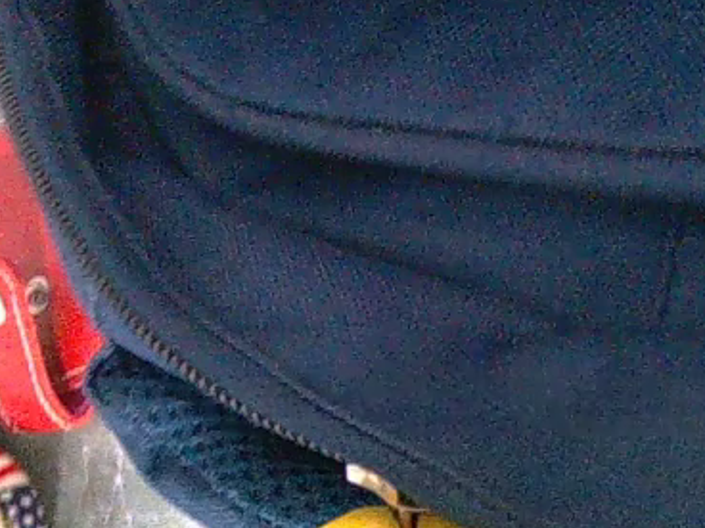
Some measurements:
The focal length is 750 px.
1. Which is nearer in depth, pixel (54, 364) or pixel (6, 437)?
pixel (54, 364)
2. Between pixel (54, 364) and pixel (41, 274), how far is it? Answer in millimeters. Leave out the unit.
23
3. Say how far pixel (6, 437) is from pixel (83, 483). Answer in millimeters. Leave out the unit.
35
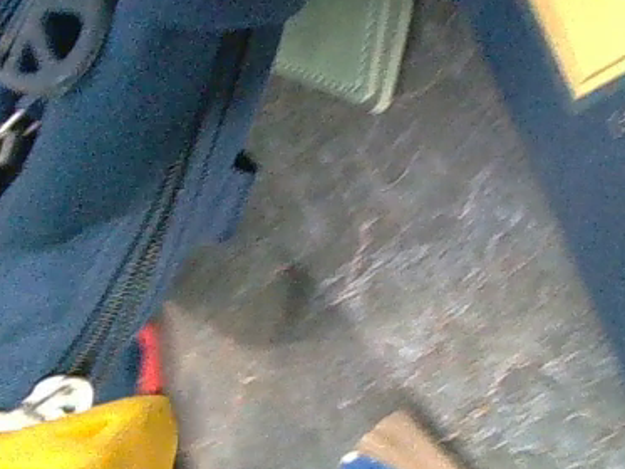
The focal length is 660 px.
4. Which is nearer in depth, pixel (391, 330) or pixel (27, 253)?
pixel (27, 253)
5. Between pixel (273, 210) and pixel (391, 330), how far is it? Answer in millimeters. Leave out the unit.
67
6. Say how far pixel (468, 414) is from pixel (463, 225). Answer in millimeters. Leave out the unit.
52
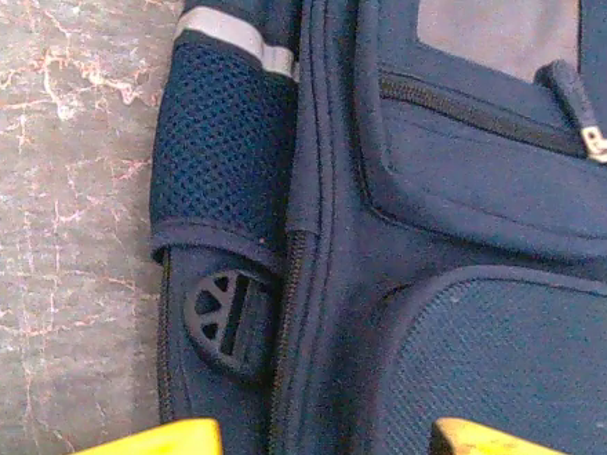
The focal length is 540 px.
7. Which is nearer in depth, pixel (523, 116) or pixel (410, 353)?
pixel (410, 353)
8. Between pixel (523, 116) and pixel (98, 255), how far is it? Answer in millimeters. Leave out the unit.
167
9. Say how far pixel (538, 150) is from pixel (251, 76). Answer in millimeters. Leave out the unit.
110
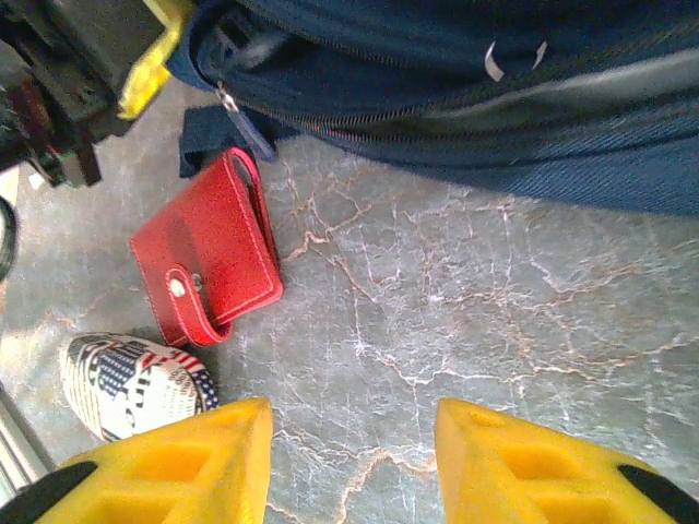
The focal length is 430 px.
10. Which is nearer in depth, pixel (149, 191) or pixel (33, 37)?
pixel (33, 37)
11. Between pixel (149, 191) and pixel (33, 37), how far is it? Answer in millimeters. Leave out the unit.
126
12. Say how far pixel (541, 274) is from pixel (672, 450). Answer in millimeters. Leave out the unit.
56
